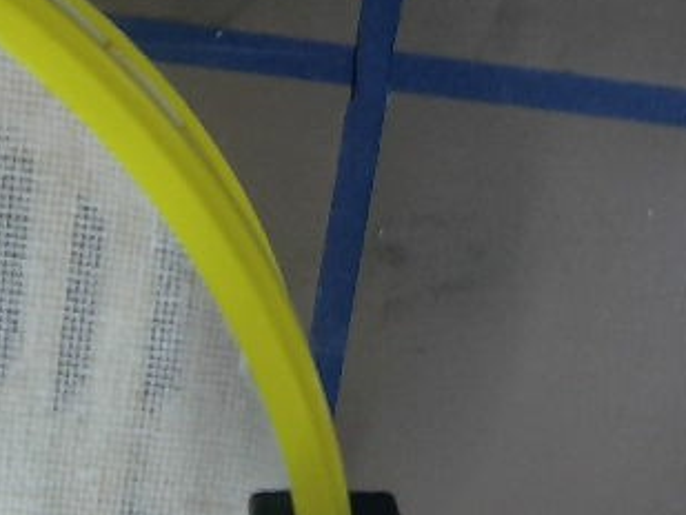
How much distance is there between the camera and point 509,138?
10.54 inches

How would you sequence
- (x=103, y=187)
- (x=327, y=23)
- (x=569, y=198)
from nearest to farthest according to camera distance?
(x=103, y=187)
(x=327, y=23)
(x=569, y=198)

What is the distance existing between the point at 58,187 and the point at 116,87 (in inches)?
1.41

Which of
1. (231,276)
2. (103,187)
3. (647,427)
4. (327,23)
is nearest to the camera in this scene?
(231,276)

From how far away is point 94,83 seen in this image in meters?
0.117

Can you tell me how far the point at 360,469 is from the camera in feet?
0.936

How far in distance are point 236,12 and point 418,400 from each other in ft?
0.376

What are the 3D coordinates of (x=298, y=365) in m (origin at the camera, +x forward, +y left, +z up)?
(0.134, 0.006, -0.014)

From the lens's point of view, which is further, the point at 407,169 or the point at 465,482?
the point at 465,482

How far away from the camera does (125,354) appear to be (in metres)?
0.158

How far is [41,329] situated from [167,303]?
21 mm

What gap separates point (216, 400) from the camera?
15.9cm

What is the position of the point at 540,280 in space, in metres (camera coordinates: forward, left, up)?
(0.280, -0.052, -0.006)

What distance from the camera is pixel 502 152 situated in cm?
26.8

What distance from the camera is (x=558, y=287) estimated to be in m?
0.282

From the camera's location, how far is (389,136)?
0.857ft

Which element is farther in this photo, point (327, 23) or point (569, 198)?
point (569, 198)

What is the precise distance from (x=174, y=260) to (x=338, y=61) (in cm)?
11.5

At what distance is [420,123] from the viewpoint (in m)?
0.262

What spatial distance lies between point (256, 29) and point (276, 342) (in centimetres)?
13.4

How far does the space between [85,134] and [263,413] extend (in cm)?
5.0

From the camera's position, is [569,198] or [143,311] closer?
[143,311]

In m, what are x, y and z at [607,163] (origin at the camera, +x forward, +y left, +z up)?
(0.275, -0.069, 0.025)
